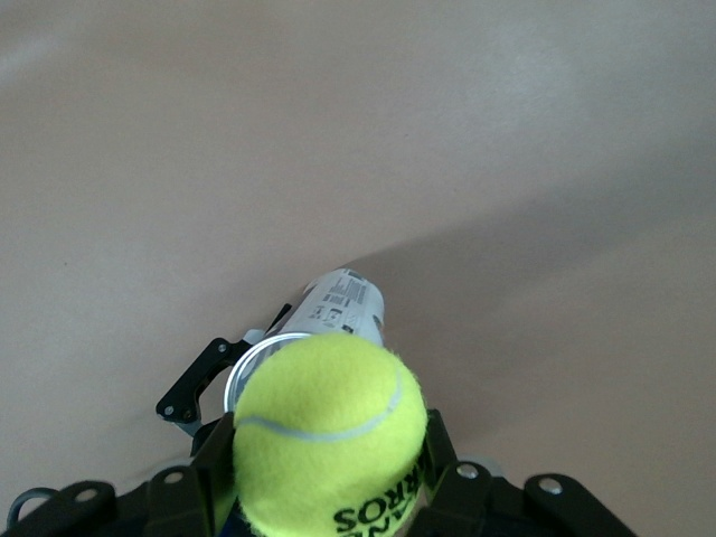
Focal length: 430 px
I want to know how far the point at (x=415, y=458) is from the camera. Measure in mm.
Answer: 128 millimeters
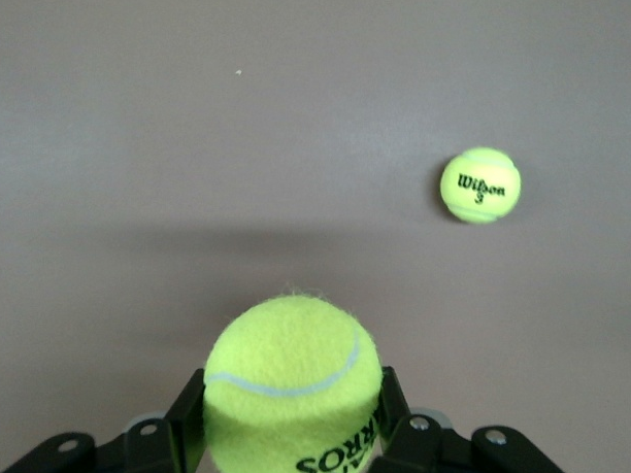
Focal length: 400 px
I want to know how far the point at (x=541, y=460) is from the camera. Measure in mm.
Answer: 94 millimeters
